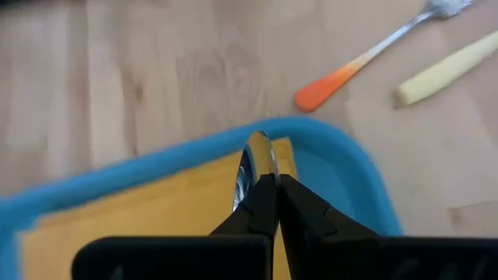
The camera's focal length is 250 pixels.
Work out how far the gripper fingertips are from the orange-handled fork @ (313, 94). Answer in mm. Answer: The gap is 131 mm.
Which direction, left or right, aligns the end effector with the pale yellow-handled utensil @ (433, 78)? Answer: I'd say right.
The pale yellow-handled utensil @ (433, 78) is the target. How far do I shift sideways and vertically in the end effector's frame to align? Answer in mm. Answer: Shift 138 mm to the right and 33 mm up.
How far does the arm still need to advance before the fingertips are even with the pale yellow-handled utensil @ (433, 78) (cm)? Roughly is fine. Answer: Something like 11 cm.
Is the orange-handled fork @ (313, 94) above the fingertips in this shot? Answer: Yes.
